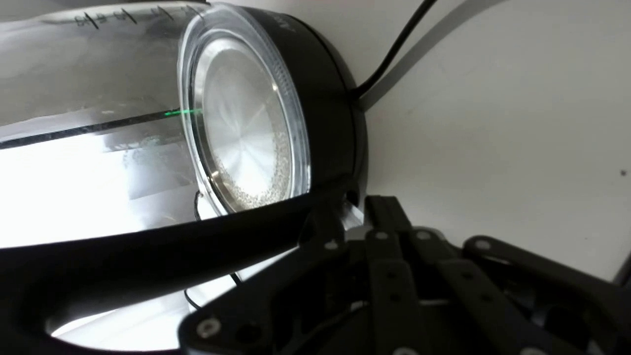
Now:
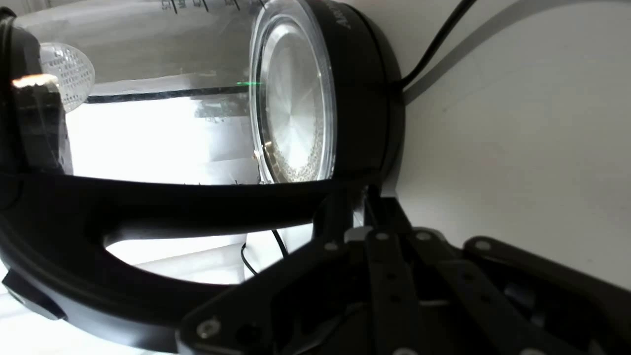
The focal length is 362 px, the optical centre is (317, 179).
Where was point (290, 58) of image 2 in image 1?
[231, 76]
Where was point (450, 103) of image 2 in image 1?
[415, 104]
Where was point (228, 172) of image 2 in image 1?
[153, 209]
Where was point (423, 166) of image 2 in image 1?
[393, 171]
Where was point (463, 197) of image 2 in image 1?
[443, 196]
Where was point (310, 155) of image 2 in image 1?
[273, 175]
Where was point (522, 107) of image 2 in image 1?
[494, 99]
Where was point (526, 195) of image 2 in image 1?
[511, 184]
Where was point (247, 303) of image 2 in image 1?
on the gripper
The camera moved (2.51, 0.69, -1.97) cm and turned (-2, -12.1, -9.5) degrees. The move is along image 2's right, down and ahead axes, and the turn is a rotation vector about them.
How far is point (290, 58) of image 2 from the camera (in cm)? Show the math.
In image 1: (231, 76)
Lens distortion: small
Corrected for the turn = (231, 76) rotated by (2, 12.1, 9.5) degrees = (327, 58)
Disparity in x = 327 − 290 = 37 px
Pixels from centre = 327 − 317 = 10 px
Depth = (focal length × move right − pixels from centre × move ahead) / disparity = (362 × 2.51 − 10 × (-1.97)) / 37 = (908.62 − (-19.7)) / 37 = 928.32 / 37 = 25.1 cm
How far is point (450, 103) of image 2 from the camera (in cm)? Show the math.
In image 1: (415, 104)
Lens distortion: small
Corrected for the turn = (415, 104) rotated by (2, 12.1, 9.5) degrees = (518, 109)
Disparity in x = 518 − 450 = 68 px
Pixels from centre = 518 − 317 = 201 px
Depth = (focal length × move right − pixels from centre × move ahead) / disparity = (362 × 2.51 − 201 × (-1.97)) / 68 = (908.62 − (-395.97)) / 68 = 1304.59 / 68 = 19.2 cm
